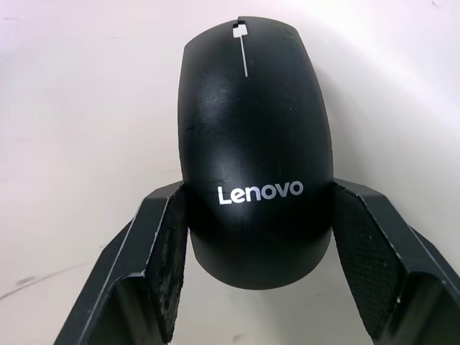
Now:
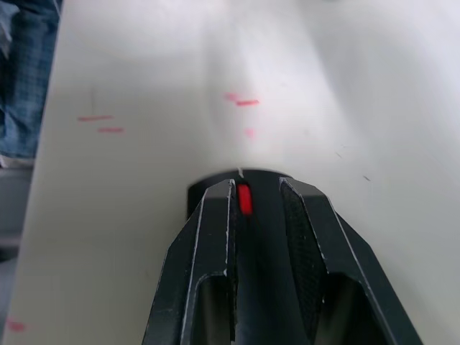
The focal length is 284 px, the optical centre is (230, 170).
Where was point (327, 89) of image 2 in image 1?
out of view
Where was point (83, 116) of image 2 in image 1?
out of view
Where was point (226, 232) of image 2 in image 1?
on the gripper
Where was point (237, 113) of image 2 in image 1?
out of view
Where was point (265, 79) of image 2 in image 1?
out of view
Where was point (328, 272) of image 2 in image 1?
on the gripper
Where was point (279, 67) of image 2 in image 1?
out of view
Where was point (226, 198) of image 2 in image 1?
on the gripper
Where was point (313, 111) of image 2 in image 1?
out of view
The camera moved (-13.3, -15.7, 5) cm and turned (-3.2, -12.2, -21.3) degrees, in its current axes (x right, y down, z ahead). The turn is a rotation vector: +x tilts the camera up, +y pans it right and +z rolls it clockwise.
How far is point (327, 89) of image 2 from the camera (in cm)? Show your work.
In image 1: out of view, so can't triangulate
Depth by eye: about 18.7 cm
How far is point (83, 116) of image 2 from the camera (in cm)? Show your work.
In image 1: out of view, so can't triangulate
Depth by eye: about 17.6 cm
